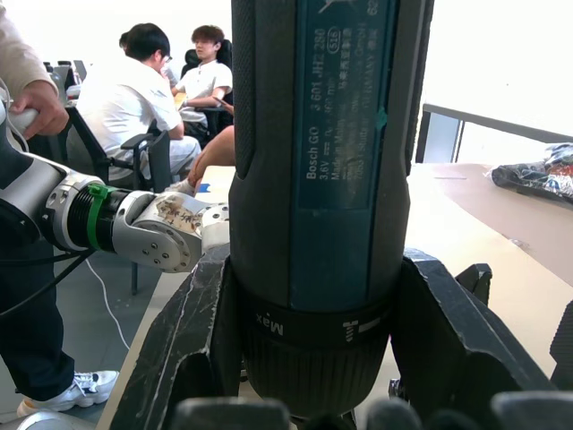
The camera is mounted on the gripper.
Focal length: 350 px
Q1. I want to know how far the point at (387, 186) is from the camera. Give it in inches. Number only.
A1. 2.5

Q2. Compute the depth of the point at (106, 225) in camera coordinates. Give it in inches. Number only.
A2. 10.9

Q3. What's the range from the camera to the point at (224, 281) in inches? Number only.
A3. 2.8

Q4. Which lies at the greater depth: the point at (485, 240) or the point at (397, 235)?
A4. point at (485, 240)

